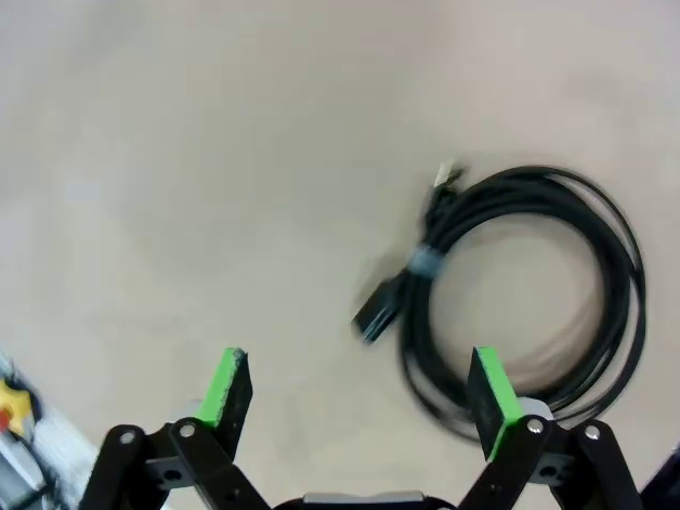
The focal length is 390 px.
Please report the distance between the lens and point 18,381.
52 centimeters.
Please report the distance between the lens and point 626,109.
17 centimeters.
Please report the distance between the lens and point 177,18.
22 centimeters.
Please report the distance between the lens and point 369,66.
20 centimeters.
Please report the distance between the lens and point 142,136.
23 centimeters.
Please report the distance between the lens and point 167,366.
25 centimeters.
